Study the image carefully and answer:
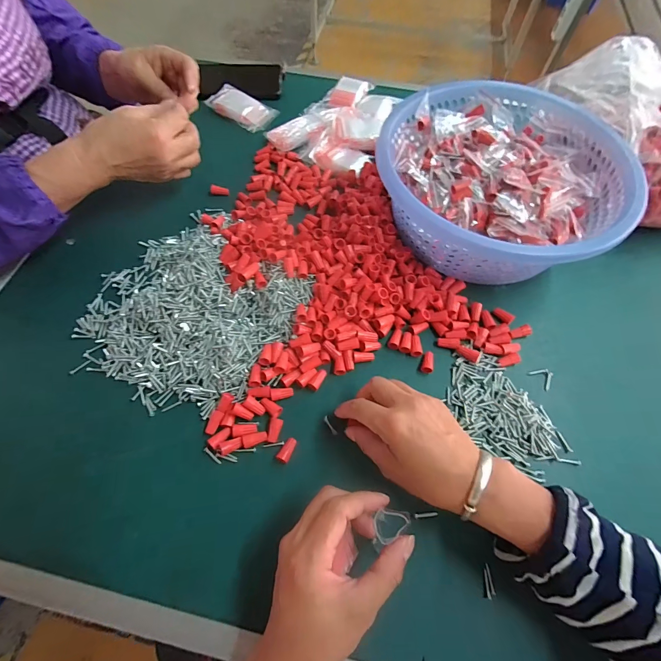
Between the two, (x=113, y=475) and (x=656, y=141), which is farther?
(x=656, y=141)

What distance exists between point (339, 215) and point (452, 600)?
1.358 feet

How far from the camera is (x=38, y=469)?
0.31 meters

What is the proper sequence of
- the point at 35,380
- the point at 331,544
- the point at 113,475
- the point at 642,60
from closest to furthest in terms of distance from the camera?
the point at 331,544, the point at 113,475, the point at 35,380, the point at 642,60

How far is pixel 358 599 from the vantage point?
220 mm

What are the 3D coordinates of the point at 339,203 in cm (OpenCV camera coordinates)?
(1.2, -16.7, 43.7)

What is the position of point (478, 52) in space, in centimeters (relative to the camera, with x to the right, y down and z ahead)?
(83.7, -157.3, 188.4)

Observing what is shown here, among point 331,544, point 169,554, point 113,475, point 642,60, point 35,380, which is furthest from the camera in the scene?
point 642,60

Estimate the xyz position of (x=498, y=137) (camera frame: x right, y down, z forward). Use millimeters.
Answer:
(195, -225, 387)

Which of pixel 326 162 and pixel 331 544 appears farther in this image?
pixel 326 162

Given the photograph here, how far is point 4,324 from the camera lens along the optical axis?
0.37 m

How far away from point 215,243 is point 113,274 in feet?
0.43

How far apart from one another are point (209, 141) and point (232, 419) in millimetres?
466

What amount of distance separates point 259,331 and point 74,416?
196mm

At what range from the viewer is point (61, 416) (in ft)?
1.07

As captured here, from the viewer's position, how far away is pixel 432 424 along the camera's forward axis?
25.6 centimetres

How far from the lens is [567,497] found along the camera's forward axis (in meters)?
0.24

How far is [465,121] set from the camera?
0.41 metres

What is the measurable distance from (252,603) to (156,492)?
12.4 cm

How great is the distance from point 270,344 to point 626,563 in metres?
0.32

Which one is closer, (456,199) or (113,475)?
(113,475)

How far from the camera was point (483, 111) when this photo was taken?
0.42 metres

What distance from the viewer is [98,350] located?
0.36 meters
